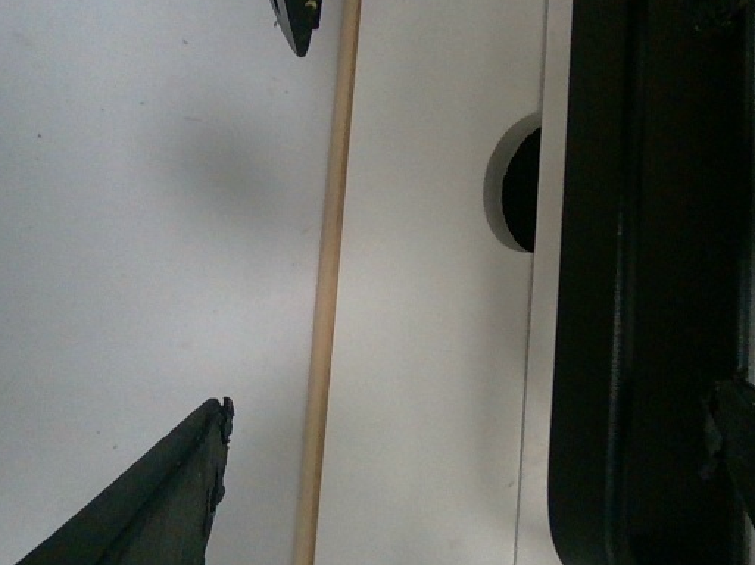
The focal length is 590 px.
<question>How far ahead along the tool axis is the handle @ 646,280 from the TCP? (in cm) Just the number.</question>
<answer>1.3</answer>
<question>Which way to the handle @ 646,280 from the tool tip, left or right?</question>
<answer>right</answer>
